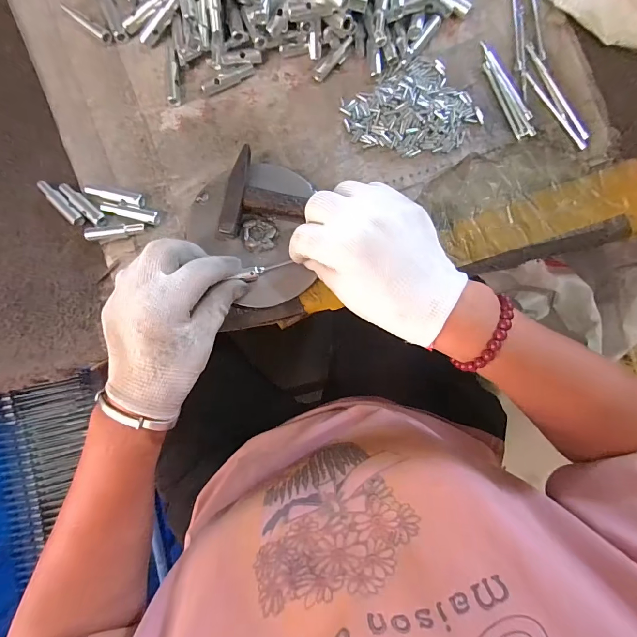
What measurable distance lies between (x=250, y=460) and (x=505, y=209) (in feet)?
1.206

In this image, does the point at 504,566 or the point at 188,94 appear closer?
the point at 504,566

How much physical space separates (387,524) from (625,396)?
0.192 metres

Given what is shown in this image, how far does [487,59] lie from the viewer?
1.113 feet

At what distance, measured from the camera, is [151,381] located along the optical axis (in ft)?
0.848

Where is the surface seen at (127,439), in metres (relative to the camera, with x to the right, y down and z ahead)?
(-0.143, 0.090, 0.265)

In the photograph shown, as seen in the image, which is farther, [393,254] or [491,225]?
[491,225]

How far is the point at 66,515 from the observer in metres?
0.275

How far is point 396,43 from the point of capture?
0.326 meters

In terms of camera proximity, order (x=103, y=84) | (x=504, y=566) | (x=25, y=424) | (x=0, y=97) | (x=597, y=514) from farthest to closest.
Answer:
(x=25, y=424)
(x=0, y=97)
(x=103, y=84)
(x=597, y=514)
(x=504, y=566)

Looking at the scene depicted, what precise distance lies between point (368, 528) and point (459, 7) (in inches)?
17.68

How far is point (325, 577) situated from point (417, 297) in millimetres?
179

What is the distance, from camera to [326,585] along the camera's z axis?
205 millimetres

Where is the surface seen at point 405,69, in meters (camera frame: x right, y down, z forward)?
(0.081, -0.233, 0.333)

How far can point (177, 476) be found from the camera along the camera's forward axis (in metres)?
0.436

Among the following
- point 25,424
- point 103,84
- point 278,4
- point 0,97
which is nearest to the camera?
point 278,4

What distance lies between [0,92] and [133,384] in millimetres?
368

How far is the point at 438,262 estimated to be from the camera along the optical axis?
0.248 metres

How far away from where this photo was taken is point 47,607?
258 millimetres

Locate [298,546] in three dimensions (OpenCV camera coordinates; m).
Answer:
(-0.013, 0.151, 0.236)

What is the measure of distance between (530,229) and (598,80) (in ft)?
0.559

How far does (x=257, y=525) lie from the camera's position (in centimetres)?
26.3
